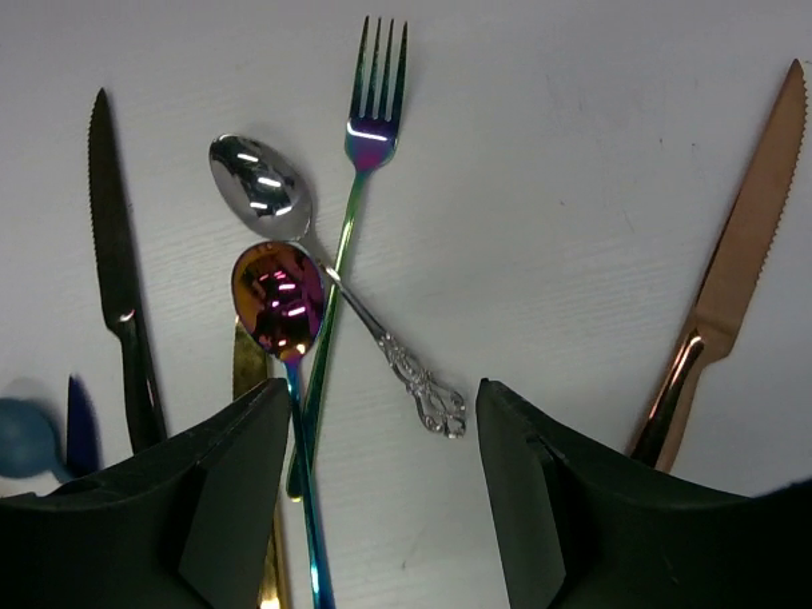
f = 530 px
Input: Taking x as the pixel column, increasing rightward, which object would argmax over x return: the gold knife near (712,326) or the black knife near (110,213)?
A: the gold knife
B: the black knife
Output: A
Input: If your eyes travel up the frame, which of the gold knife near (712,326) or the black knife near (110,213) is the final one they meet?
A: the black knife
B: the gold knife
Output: A
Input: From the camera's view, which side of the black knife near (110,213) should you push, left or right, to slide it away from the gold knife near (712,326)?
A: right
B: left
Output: A
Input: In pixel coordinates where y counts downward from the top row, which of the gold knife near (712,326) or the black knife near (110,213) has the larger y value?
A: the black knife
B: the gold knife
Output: B
